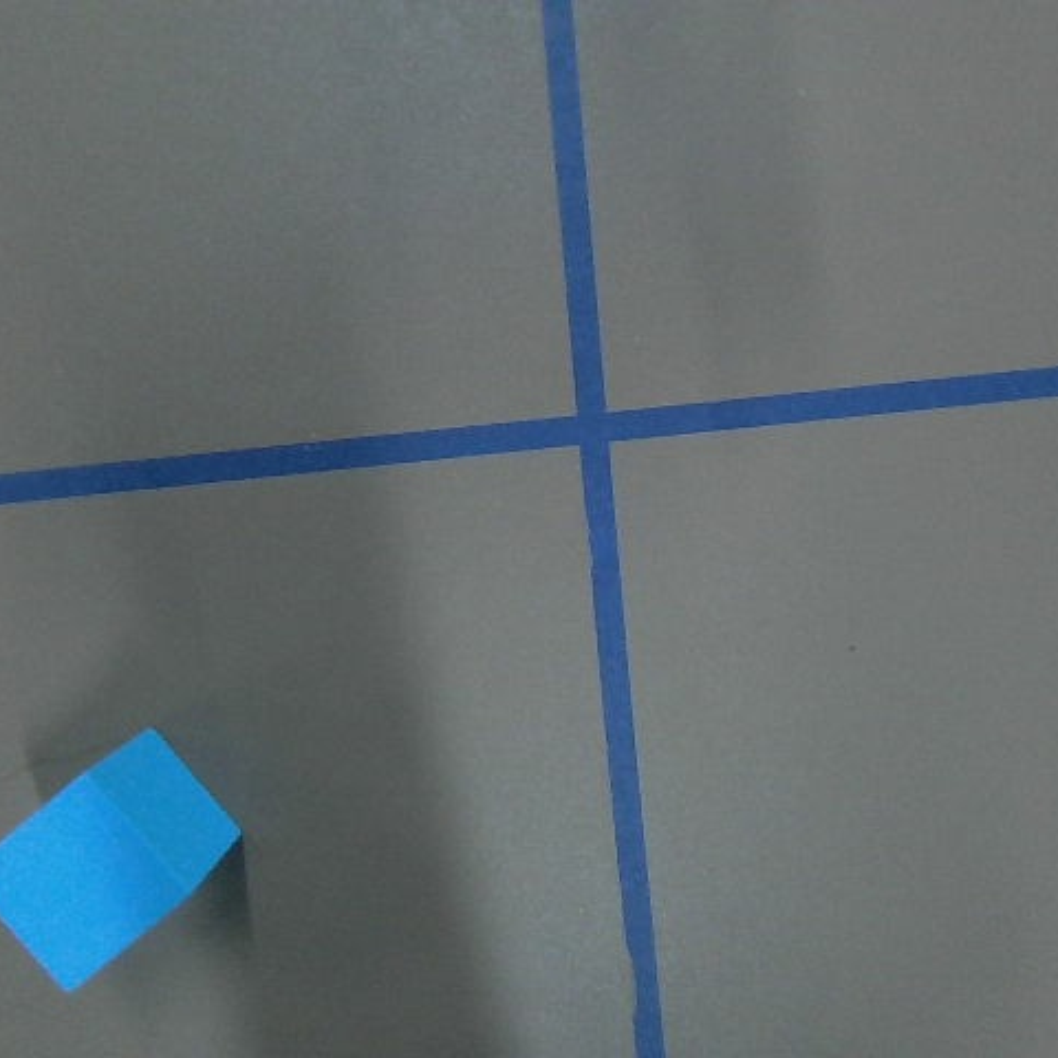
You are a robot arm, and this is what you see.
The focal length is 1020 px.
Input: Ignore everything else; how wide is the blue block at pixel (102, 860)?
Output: 0.048 m.
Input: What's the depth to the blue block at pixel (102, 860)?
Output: 0.296 m.
